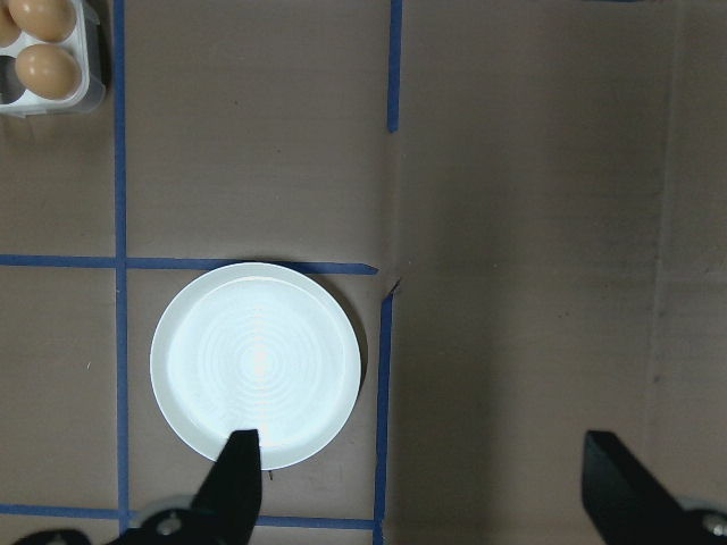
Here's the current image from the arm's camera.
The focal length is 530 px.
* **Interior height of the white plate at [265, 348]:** 1.1 centimeters
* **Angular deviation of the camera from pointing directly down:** 5 deg
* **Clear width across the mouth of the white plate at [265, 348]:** 16.9 centimeters
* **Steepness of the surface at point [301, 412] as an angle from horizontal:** 2 deg
